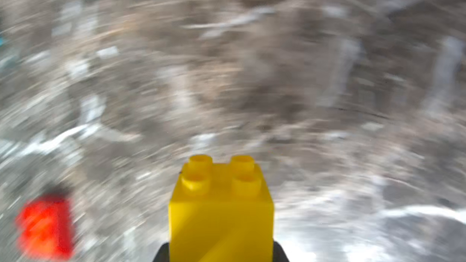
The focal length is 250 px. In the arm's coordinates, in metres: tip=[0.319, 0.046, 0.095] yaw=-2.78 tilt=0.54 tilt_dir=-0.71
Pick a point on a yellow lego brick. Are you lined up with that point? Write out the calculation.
Yellow lego brick: pixel (221, 202)
Going straight down, the gripper lands at: (217, 255)
Gap right in the picture ~ 0.006 m
Gap up in the picture ~ 0.025 m
Picture right, in the arm's axes = (cos(yaw), sin(yaw)) = (cos(-2.78), sin(-2.78)) = (-0.935, -0.354)
Picture up, in the arm's axes = (-sin(yaw), cos(yaw)) = (0.354, -0.935)
Move = gap right * picture right + gap up * picture up = 0.006 * (-0.935, -0.354) + 0.025 * (0.354, -0.935) = (0.003, -0.025) m
Goal = tip + move = (0.319, 0.046) + (0.003, -0.025) = (0.322, 0.021) m
Distance to move = sqrt(0.003**2 + (-0.025)**2) = 0.025 m
Lined up (within 0.02 m)? 0.025 >= 0.02, so no
